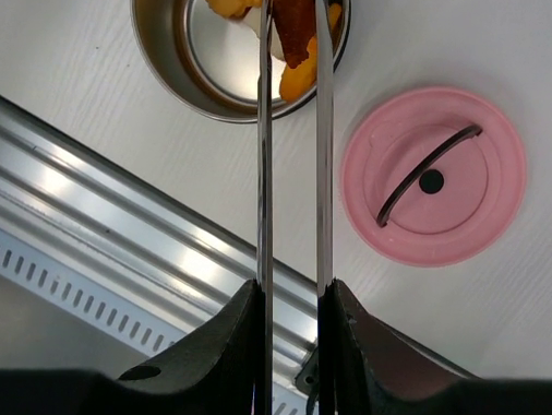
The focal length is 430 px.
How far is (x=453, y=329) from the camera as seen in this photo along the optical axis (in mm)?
321

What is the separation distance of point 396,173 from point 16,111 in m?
0.289

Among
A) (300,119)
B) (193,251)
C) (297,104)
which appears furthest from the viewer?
(193,251)

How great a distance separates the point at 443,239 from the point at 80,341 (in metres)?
0.317

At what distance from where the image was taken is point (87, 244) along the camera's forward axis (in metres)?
0.354

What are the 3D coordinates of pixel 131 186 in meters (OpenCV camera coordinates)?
(-0.111, -0.016, 0.338)

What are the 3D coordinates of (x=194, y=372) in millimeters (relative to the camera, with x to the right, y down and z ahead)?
(-13, 27, 71)

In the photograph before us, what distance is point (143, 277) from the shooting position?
0.354 metres

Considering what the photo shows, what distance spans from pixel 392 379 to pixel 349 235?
254 mm

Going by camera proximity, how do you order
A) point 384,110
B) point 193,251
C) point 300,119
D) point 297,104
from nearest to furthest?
point 297,104, point 384,110, point 300,119, point 193,251

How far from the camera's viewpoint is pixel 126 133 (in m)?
0.328

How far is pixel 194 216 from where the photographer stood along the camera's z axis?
1.103 ft

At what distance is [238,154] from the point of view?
31.7 centimetres

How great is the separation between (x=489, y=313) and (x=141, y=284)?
10.91 inches

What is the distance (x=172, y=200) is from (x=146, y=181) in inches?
0.96

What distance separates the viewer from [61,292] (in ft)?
1.209

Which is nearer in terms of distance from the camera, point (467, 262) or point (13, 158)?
point (467, 262)

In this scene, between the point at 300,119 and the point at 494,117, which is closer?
the point at 494,117

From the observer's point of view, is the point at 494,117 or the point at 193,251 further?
the point at 193,251

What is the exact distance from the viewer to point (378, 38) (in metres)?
0.282

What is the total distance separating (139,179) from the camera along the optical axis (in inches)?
13.28

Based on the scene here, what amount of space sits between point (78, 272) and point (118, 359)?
8.6 centimetres

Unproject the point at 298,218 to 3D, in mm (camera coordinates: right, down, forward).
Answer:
(17, 9, 321)
